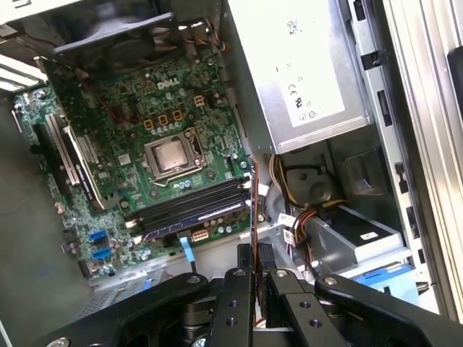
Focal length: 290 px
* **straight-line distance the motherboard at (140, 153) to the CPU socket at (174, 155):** 4.3cm
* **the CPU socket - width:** 6.6cm
